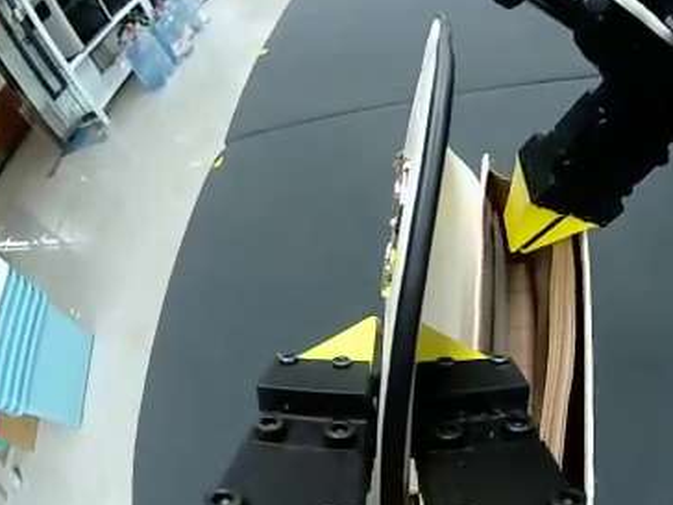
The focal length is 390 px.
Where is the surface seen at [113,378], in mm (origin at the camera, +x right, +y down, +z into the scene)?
(-949, 566, 1413)

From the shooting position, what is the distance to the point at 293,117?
486mm

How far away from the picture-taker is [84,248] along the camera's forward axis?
1.975 metres

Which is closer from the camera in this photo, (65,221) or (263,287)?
(263,287)

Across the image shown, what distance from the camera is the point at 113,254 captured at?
1824 millimetres

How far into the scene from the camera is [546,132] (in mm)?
334

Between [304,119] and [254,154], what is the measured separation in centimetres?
7.8

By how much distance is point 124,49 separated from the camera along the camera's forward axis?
2549mm

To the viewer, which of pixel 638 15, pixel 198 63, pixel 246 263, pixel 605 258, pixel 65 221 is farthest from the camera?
pixel 198 63

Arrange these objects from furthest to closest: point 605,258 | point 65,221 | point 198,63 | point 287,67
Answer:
point 198,63
point 65,221
point 287,67
point 605,258

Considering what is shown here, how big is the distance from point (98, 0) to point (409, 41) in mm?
3641

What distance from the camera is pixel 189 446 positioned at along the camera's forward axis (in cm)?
30.8

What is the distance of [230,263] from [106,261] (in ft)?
5.939

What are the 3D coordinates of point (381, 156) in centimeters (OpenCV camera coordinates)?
(4.7, -10.0, 39.6)

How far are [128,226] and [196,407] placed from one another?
1.872 meters

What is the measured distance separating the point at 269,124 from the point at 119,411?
1.413m

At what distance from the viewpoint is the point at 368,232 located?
13.96 inches

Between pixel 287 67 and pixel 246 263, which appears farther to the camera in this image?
pixel 287 67

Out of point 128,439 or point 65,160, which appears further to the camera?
point 65,160

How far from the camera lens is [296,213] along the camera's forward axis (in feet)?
1.304

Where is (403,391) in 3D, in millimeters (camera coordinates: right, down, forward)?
(13, 30, 80)

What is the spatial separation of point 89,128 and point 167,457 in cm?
343.9

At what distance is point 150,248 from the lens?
5.669 ft
